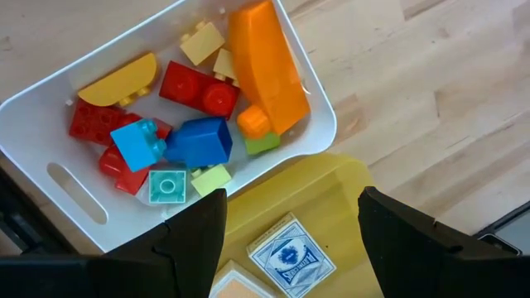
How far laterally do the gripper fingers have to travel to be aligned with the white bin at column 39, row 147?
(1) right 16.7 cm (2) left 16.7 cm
2
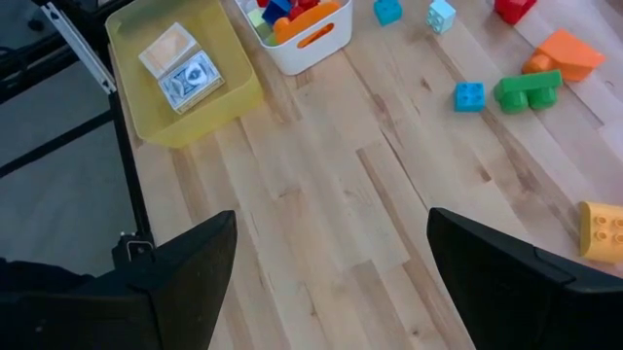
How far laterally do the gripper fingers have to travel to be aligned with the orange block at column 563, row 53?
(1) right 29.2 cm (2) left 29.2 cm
1
